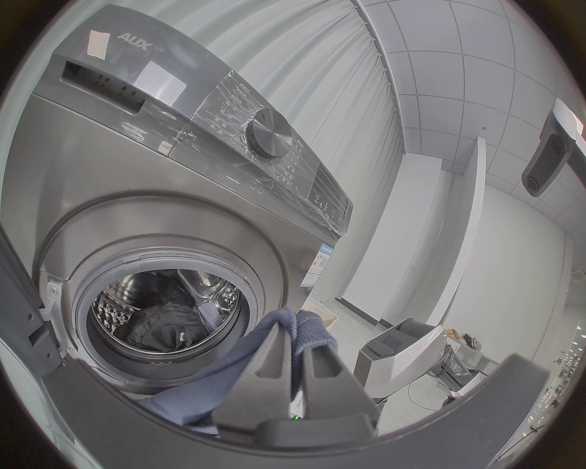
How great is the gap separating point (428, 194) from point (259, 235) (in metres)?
2.96

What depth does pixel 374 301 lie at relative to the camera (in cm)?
216.1

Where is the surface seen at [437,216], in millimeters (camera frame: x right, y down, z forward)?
(2290, -280, 1947)

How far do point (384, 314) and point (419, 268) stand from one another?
0.91m

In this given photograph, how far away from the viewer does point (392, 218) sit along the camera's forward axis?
89.45 inches

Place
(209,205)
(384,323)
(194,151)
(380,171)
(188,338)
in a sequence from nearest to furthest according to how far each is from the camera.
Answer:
(194,151)
(209,205)
(188,338)
(380,171)
(384,323)

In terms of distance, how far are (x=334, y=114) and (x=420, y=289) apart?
2542 millimetres

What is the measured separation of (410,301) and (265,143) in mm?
2799

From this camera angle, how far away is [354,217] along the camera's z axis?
166.0 cm

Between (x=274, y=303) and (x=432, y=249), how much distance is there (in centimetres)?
270.8

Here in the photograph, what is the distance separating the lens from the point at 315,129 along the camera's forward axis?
87.1 centimetres

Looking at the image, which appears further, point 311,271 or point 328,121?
point 328,121

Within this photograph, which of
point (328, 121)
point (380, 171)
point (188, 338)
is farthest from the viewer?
point (380, 171)

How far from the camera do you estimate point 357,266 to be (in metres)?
2.35

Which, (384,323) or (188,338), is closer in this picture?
(188,338)

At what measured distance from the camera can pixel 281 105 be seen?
0.67 m

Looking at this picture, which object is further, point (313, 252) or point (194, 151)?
point (313, 252)

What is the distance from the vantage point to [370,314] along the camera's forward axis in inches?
84.25

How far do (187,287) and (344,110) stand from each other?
57.11 inches

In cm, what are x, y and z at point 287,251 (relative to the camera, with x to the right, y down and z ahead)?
(-1.1, 3.1, 27.6)

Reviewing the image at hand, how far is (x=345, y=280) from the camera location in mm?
2243

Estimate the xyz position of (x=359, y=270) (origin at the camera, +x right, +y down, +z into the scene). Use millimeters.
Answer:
(1053, 589, 2372)

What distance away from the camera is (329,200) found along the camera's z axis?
0.30 meters
